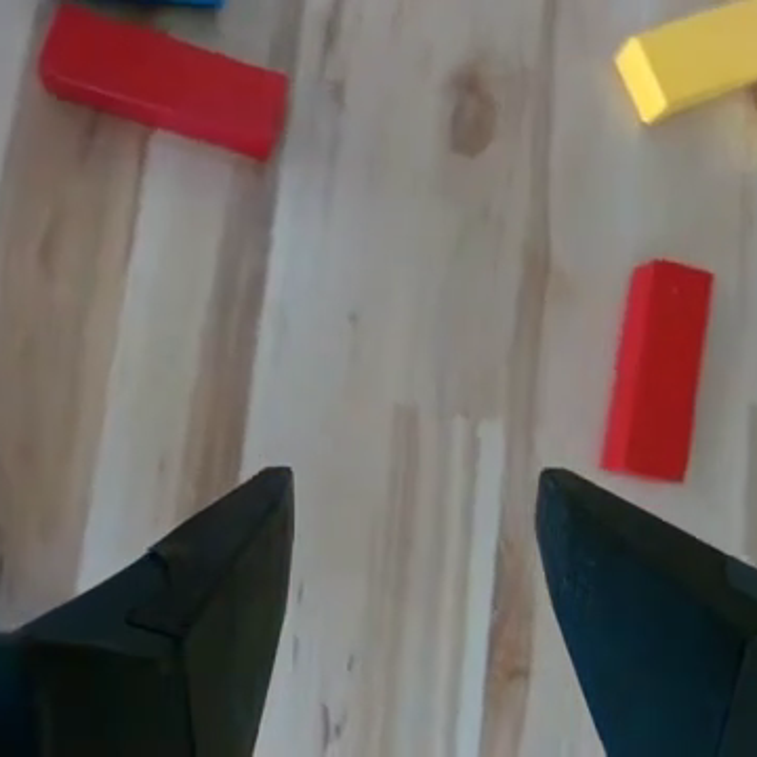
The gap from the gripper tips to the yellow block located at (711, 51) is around 0.237 m.
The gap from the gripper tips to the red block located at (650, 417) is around 0.152 m.
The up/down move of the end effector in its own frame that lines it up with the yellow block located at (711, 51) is 0.087 m up.
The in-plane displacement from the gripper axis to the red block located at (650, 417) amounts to 0.088 m right and 0.035 m down.
